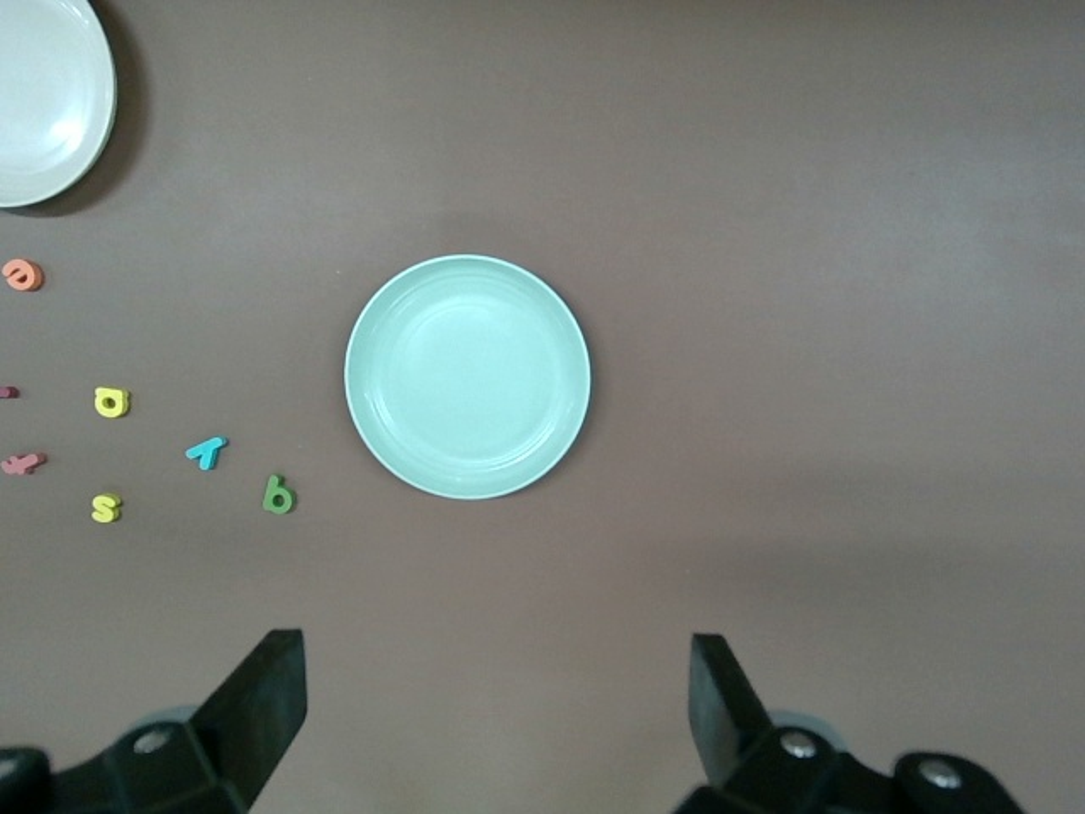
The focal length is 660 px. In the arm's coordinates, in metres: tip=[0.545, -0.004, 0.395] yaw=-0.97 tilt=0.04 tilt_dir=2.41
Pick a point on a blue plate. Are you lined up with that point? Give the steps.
Blue plate: at (468, 368)
Going straight down, the gripper lands at: (546, 423)
Error right in the image ≈ -0.064 m
Error up in the image ≈ 0.046 m
Image right, in the arm's axes = (cos(yaw), sin(yaw)) = (cos(-0.97), sin(-0.97)) = (0.565, -0.825)
Image up, in the arm's axes = (-sin(yaw), cos(yaw)) = (0.825, 0.565)
Move = error right × image right + error up × image up = -0.064 × (0.565, -0.825) + 0.046 × (0.825, 0.565) = (0.002, 0.079) m
Goal = tip + move = (0.545, -0.004) + (0.002, 0.079) = (0.547, 0.075) m
Length of the move = √(0.002² + 0.079²) = 0.079 m
Lined up (within 0.02 m)? 0.079 ≥ 0.02, so no
